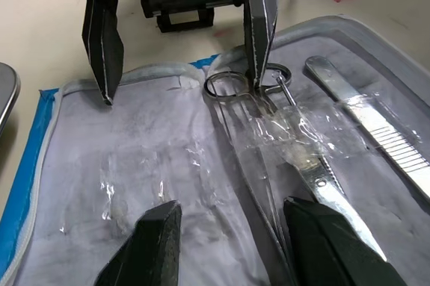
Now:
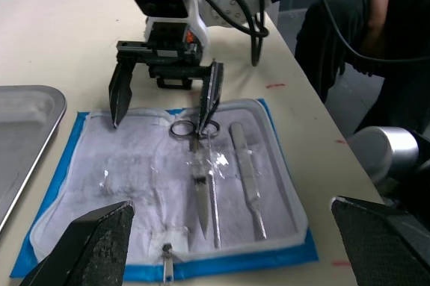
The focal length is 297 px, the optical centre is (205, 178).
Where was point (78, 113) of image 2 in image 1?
[42, 92]
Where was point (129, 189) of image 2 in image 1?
hidden
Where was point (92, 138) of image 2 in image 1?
[71, 128]
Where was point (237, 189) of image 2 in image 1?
[384, 175]
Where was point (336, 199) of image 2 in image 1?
on the gripper
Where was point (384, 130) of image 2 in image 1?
out of view
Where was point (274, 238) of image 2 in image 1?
out of view
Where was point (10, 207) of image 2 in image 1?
out of view
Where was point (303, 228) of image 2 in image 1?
out of view
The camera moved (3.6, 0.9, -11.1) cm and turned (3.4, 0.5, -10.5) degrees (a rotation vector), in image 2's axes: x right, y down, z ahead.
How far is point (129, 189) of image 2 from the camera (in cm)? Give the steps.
Same point in image 1: hidden, so can't triangulate
Depth ≈ 20.9 cm
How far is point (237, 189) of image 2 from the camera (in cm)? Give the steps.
Same point in image 1: (384, 175)
Lens distortion: small
Without the rotation = (384, 175) rotated by (-3.4, -0.5, 10.5) degrees = (377, 225)
Shift in x = 377 - 237 = 140 px
Pixels from centre = 377 - 205 = 172 px
Depth = (focal length × move right - pixels from centre × move ahead) / shift = (297 × 3.6 - 172 × (-11.1)) / 140 = (1069.2 - (-1909.2)) / 140 = 2978.4 / 140 = 21.3 cm
